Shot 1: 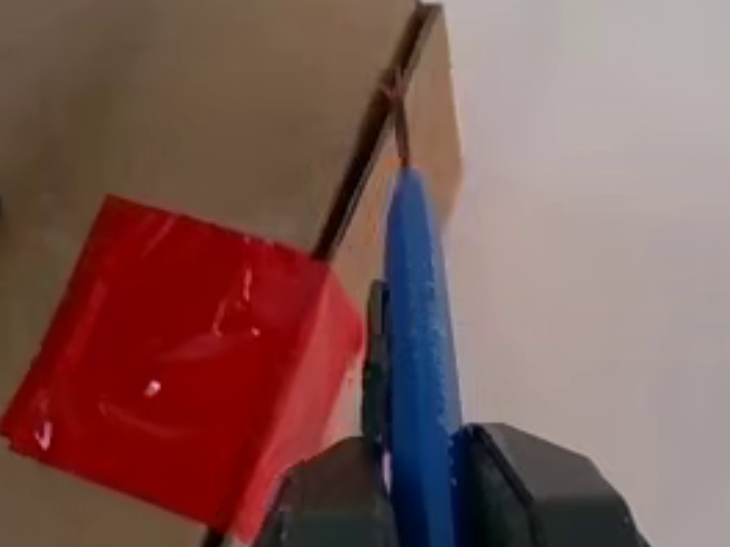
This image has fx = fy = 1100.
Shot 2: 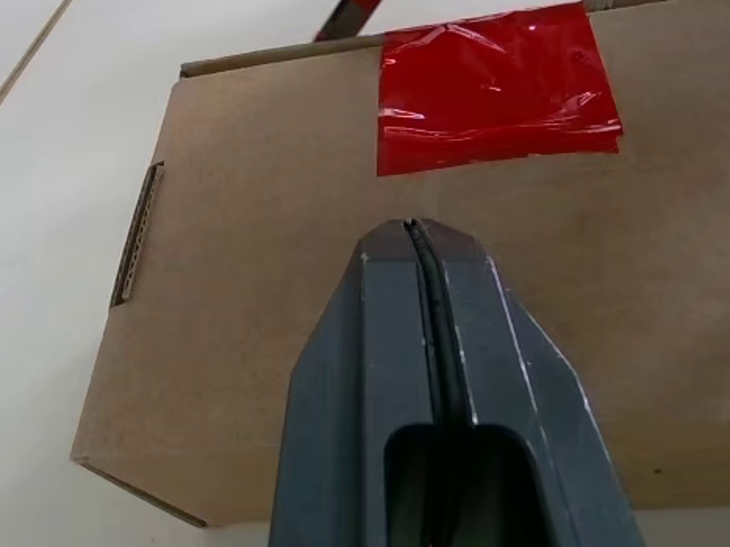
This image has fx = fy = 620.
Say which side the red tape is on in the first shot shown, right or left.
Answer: Left.
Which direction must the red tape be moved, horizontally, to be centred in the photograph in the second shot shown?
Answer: Left.
